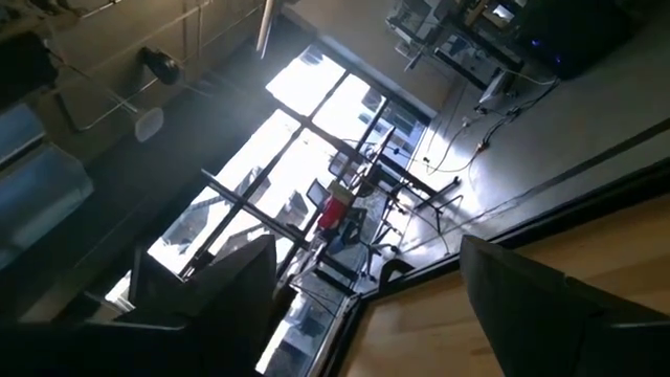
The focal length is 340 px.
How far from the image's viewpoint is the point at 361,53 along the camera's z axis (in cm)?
410.3

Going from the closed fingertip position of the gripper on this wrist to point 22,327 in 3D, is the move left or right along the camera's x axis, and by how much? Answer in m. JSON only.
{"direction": "left", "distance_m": 0.044}

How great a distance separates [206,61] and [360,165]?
1999mm

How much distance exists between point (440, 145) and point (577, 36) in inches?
69.37

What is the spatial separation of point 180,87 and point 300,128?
1.32 metres

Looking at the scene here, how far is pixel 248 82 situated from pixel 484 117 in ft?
8.36

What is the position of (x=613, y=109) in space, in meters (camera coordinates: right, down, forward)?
(1.405, -0.412, 1.726)

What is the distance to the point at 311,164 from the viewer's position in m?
3.79

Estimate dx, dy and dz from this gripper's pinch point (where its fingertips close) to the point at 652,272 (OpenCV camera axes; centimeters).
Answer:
(24.1, 4.9, 16.2)

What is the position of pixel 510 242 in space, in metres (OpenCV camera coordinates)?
(0.221, 0.069, 0.439)

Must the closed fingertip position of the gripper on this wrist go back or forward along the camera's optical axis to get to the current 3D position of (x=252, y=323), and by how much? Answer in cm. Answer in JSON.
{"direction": "back", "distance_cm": 2.4}

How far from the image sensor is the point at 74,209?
2864mm

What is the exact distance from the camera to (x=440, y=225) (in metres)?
2.72

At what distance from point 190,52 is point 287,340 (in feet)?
9.62

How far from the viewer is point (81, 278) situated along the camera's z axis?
9.134 feet

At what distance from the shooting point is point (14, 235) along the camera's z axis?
2.44 metres

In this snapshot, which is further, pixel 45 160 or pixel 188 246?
pixel 188 246

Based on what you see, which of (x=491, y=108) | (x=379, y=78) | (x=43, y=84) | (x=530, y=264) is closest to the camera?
(x=530, y=264)

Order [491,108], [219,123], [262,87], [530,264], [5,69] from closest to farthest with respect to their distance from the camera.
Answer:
[530,264] < [5,69] < [491,108] < [219,123] < [262,87]

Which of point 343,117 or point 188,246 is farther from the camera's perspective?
point 343,117

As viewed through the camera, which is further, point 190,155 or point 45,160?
point 190,155

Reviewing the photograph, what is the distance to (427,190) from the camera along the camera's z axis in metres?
3.24

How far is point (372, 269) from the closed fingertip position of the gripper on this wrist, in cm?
313.9

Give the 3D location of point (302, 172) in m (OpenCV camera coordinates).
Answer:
(-0.421, -0.190, 3.746)

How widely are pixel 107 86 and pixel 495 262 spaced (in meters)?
3.40

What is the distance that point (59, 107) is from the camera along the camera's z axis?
2.48 meters

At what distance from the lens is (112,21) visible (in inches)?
97.48
